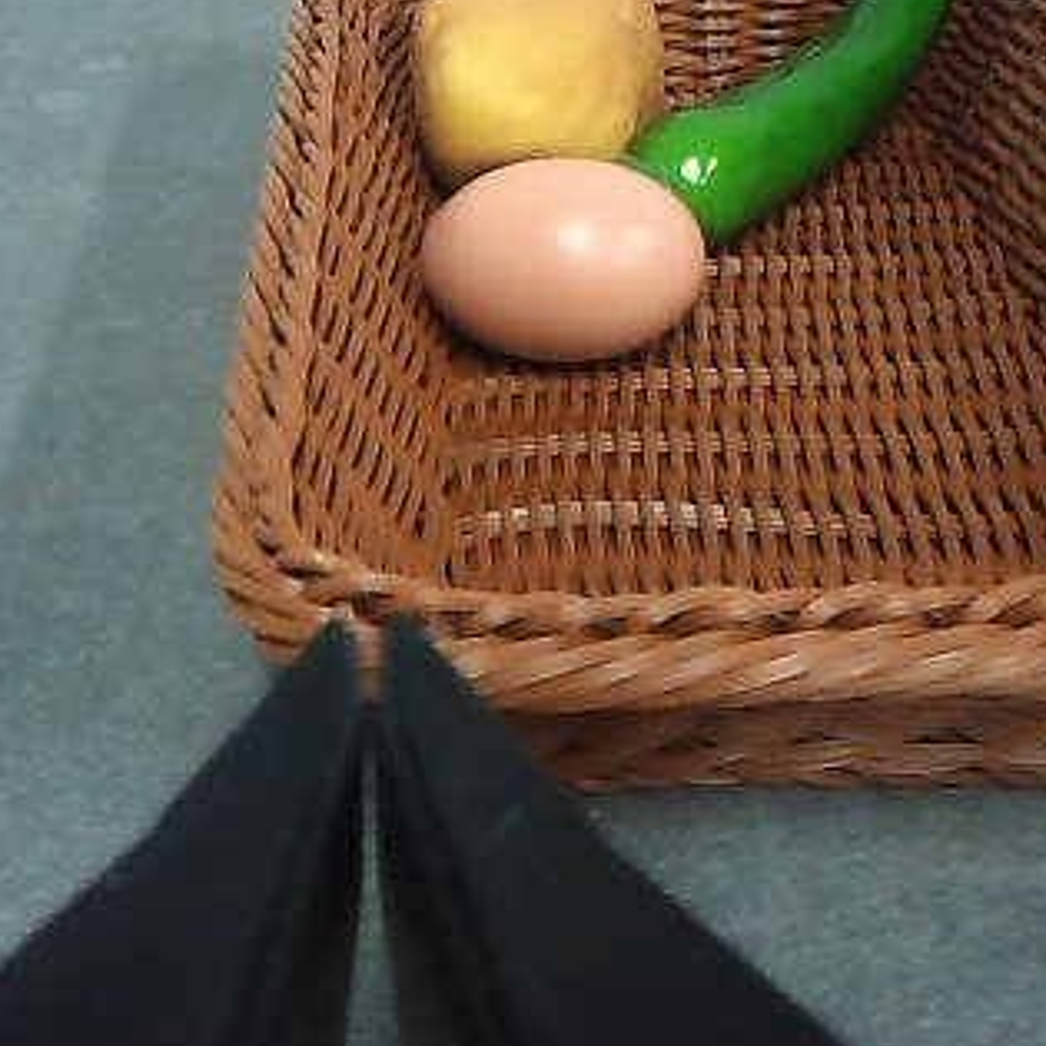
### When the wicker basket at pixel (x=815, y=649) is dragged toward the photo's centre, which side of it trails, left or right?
Right

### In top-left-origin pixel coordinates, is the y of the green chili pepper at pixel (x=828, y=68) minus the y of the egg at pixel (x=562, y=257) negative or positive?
Negative

